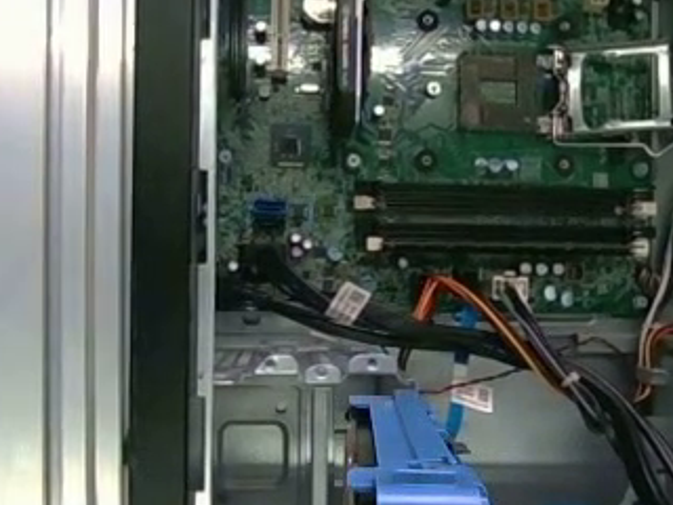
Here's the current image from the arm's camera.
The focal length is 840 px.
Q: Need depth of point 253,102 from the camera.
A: About 44.0 centimeters
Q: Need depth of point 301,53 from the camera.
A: About 44.1 centimeters
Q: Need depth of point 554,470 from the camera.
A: About 46.0 centimeters
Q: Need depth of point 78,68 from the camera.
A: About 45.3 centimeters
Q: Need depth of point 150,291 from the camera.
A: About 27.6 centimeters
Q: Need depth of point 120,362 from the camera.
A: About 44.6 centimeters
